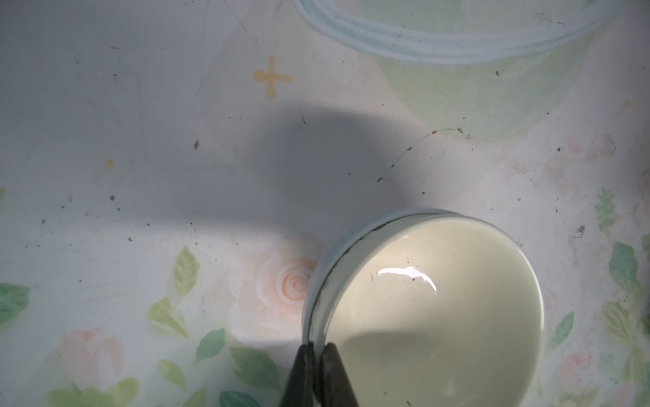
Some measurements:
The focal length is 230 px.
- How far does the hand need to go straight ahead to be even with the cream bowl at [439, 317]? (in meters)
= 0.035
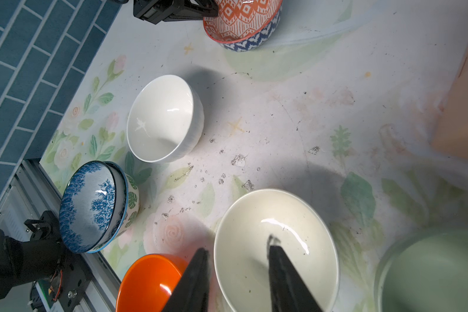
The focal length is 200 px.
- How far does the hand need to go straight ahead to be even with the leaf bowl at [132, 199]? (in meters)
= 0.161
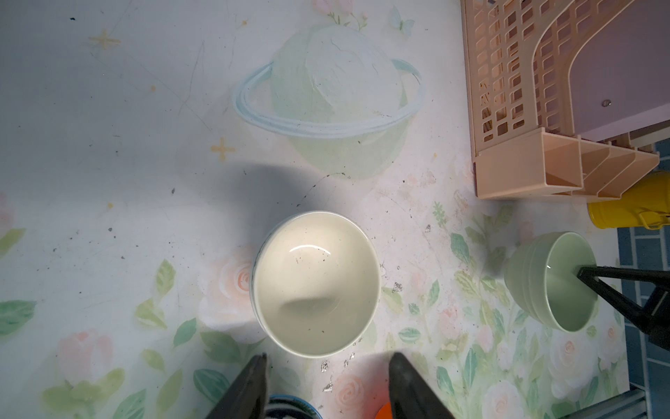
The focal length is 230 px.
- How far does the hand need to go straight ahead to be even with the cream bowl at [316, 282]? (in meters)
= 0.144
